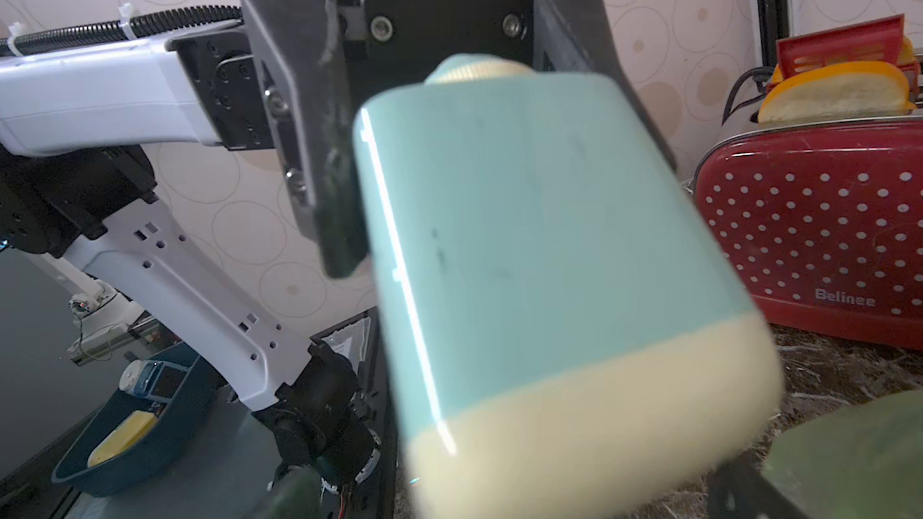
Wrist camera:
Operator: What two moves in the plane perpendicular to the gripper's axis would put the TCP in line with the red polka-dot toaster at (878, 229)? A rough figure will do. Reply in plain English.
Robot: In the tool frame, pointing the fingers straight at the red polka-dot toaster at (878, 229) calls for a shift of 28 centimetres to the right and 6 centimetres down.
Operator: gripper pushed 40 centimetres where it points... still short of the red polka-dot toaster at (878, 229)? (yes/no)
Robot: No
